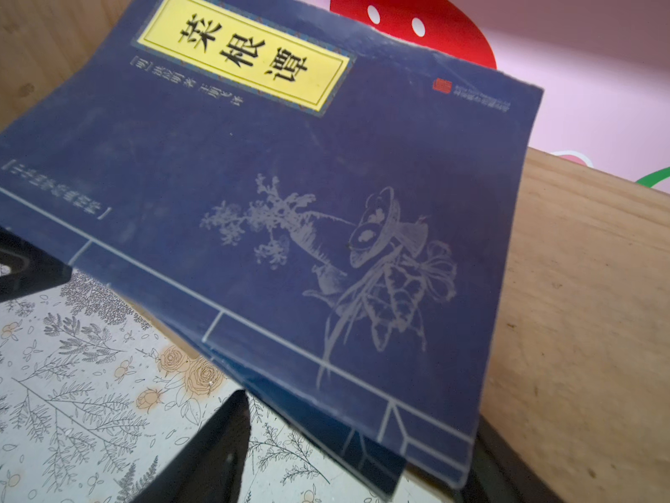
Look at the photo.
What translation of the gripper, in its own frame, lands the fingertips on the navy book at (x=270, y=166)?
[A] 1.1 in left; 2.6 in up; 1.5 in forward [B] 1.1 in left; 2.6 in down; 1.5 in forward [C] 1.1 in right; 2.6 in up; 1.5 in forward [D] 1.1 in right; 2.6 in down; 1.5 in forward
A
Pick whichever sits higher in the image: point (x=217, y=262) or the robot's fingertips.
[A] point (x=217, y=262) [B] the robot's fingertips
A
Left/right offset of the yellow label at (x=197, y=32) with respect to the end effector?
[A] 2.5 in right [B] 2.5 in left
B
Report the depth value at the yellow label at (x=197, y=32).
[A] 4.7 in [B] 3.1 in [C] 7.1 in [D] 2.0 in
A
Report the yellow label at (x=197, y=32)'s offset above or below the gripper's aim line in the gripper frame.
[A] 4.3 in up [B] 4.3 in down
A
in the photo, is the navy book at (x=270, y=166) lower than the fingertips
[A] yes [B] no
B
